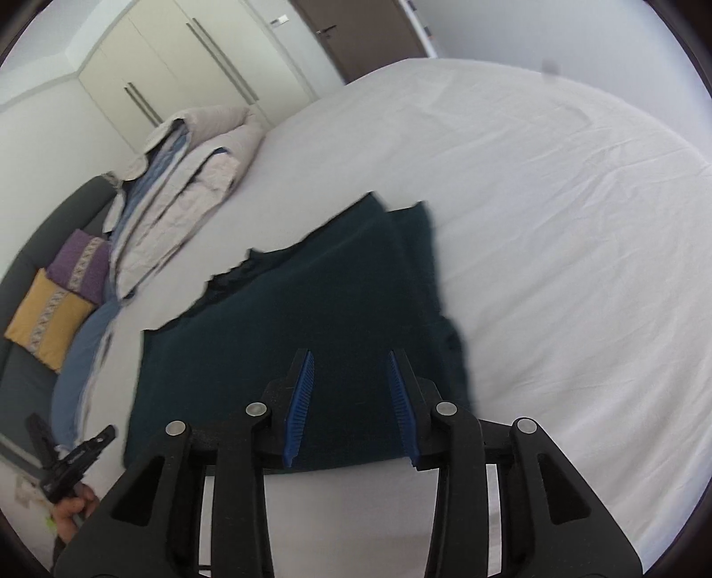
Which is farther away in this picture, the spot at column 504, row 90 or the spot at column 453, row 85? The more distant is the spot at column 453, row 85.
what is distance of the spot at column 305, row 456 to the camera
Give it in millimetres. I'd say 154 mm.
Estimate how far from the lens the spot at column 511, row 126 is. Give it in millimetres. Maybe 253 mm.
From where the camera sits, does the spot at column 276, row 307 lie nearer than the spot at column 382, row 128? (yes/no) Yes
